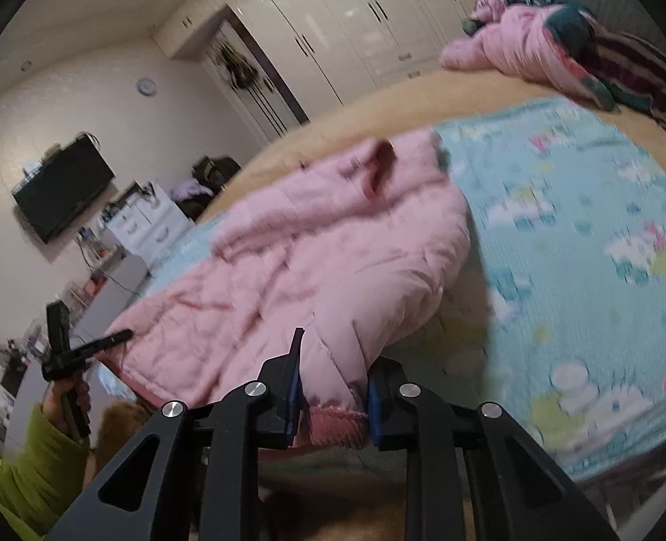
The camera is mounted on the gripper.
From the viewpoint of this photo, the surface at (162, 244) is 159 cm away.
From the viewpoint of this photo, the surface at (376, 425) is 7 cm away.
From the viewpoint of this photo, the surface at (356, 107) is 134 cm away.
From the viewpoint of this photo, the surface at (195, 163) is 236 cm away.
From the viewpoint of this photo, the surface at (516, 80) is 62 cm away.
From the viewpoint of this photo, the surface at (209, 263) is 57 cm away.
